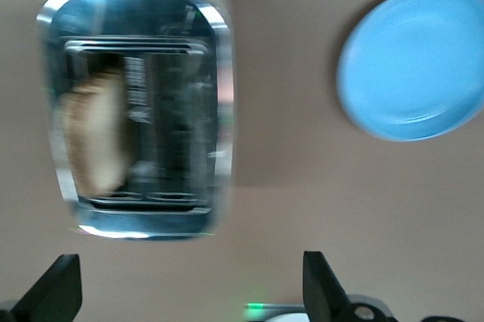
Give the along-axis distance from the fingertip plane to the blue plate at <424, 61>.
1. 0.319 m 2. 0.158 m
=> 1
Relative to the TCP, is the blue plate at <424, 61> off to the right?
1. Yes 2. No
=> 1
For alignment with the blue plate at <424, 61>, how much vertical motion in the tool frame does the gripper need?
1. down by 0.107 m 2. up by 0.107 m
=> 2
